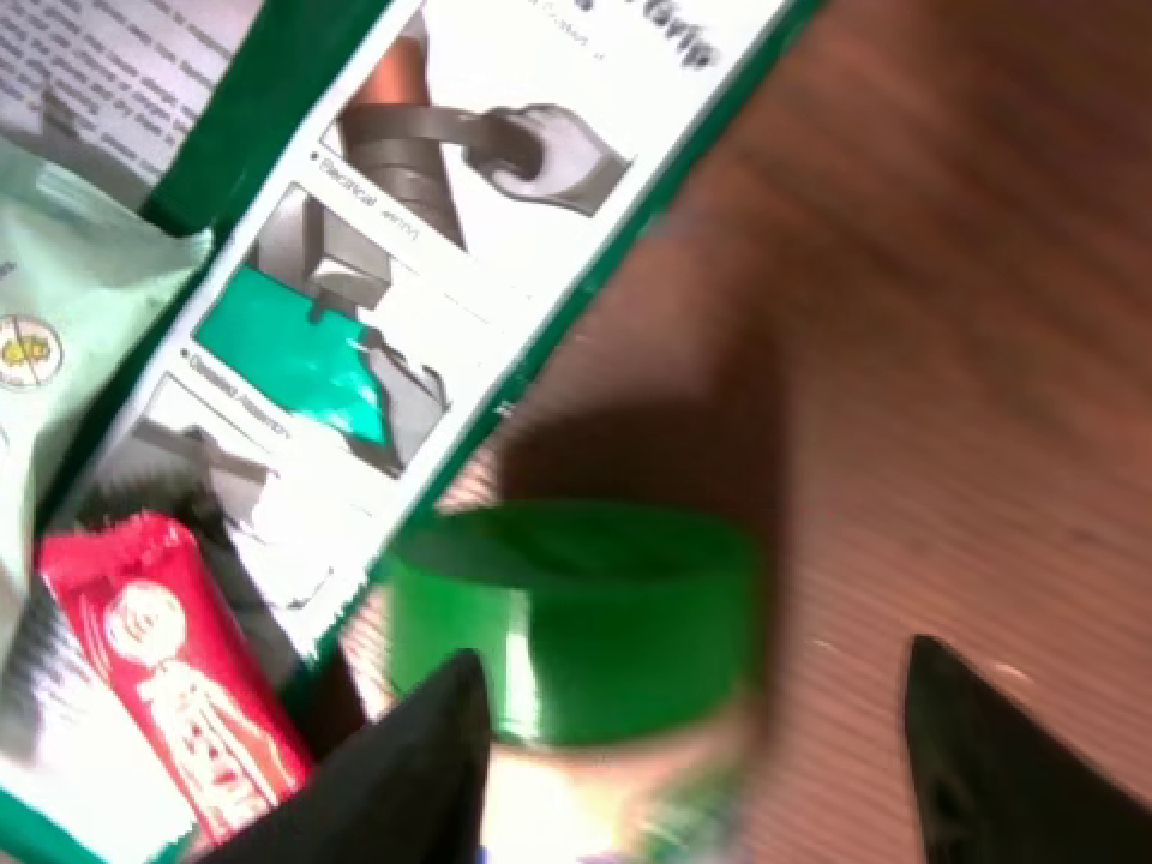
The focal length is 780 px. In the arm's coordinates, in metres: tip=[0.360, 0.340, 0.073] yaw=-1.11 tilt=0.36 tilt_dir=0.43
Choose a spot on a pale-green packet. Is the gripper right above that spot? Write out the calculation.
Pale-green packet: pixel (61, 272)
Spot straight below the gripper: (678, 557)
Error right in the picture ≈ -0.111 m
Error up in the picture ≈ 0.060 m
Picture right, in the arm's axes = (cos(yaw), sin(yaw)) = (cos(-1.11), sin(-1.11)) = (0.445, -0.896)
Picture up, in the arm's axes = (-sin(yaw), cos(yaw)) = (0.896, 0.445)
Move = error right × picture right + error up × picture up = -0.111 × (0.445, -0.896) + 0.060 × (0.896, 0.445) = (0.004, 0.126) m
Target = tip + move = (0.360, 0.340) + (0.004, 0.126) = (0.364, 0.466) m
Distance to move = √(0.004² + 0.126²) = 0.126 m
Lined up (within 0.02 m)? 0.126 ≥ 0.02, so no
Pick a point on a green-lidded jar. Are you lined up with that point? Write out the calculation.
Green-lidded jar: pixel (570, 620)
Spot straight below the gripper: (678, 557)
Error right in the picture ≈ -0.017 m
Error up in the picture ≈ 0.004 m
Picture right, in the arm's axes = (cos(yaw), sin(yaw)) = (cos(-1.11), sin(-1.11)) = (0.445, -0.896)
Picture up, in the arm's axes = (-sin(yaw), cos(yaw)) = (0.896, 0.445)
Move = error right × picture right + error up × picture up = -0.017 × (0.445, -0.896) + 0.004 × (0.896, 0.445) = (-0.004, 0.017) m
Target = tip + move = (0.360, 0.340) + (-0.004, 0.017) = (0.356, 0.357) m
Distance to move = √((-0.004)² + 0.017²) = 0.017 m
Lined up (within 0.02 m)? 0.017 < 0.02, so yes
